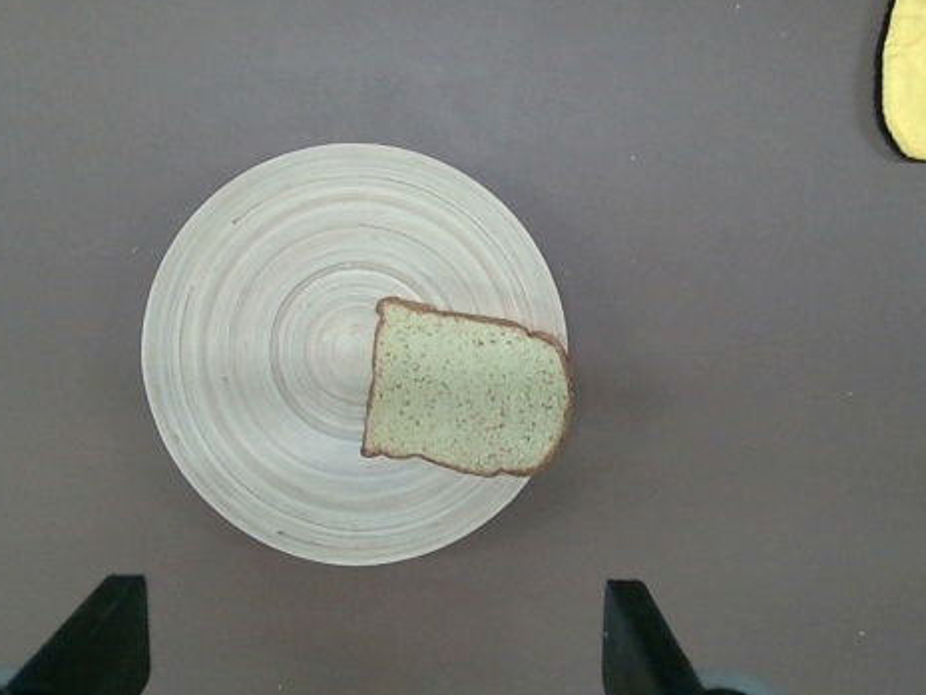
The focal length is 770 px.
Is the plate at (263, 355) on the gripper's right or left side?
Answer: left
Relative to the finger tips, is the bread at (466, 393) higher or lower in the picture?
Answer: Higher.
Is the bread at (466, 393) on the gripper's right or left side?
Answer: right
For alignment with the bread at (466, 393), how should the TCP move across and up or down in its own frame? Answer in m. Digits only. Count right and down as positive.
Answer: 0.036, 0.033
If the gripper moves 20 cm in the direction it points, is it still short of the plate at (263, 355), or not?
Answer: Yes.
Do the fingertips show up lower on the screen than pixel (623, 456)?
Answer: Yes.
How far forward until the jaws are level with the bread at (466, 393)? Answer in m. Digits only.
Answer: 0.372
